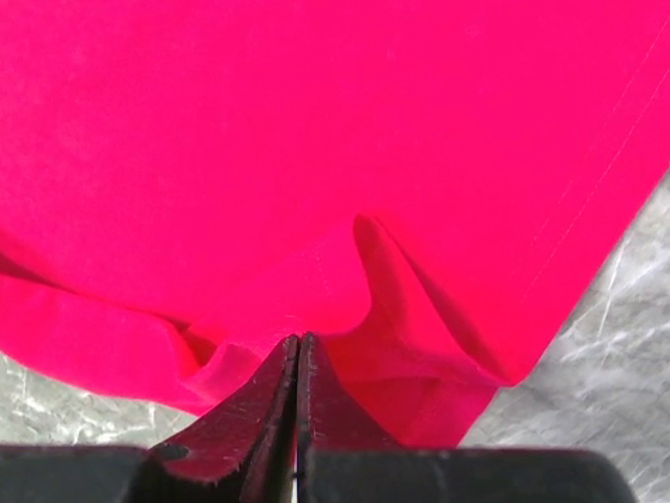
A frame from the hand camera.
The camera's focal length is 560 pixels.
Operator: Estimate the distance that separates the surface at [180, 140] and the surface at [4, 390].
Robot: 0.156 m
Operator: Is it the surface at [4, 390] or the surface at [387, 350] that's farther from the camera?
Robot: The surface at [4, 390]
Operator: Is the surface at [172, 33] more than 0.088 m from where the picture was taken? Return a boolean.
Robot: True
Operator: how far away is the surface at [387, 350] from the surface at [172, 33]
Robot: 0.131 m
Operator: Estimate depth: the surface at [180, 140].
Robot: 0.200 m
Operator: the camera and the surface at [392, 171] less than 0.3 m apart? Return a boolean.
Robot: True
